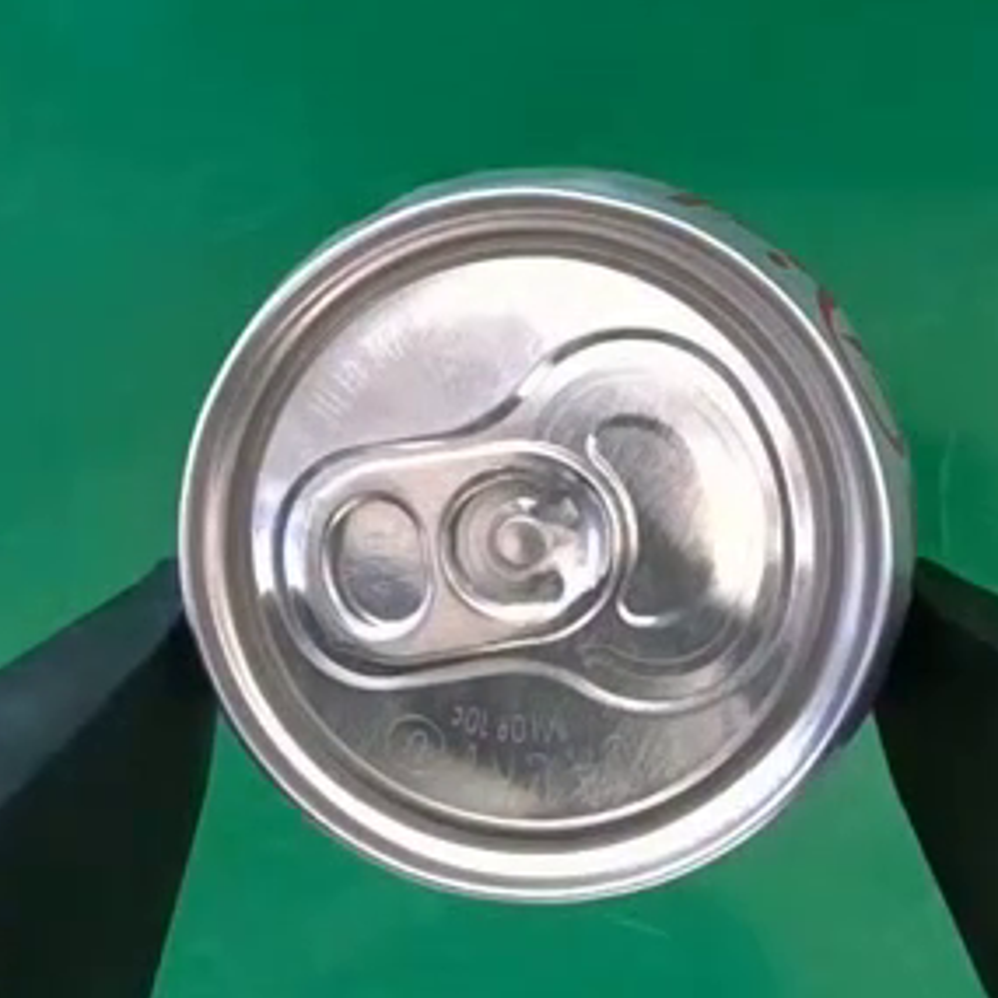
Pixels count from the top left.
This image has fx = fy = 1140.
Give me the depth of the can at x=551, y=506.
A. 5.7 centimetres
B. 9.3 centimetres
B. 9.3 centimetres
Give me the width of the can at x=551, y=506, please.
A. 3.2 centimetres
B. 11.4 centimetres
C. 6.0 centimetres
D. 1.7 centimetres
C. 6.0 centimetres
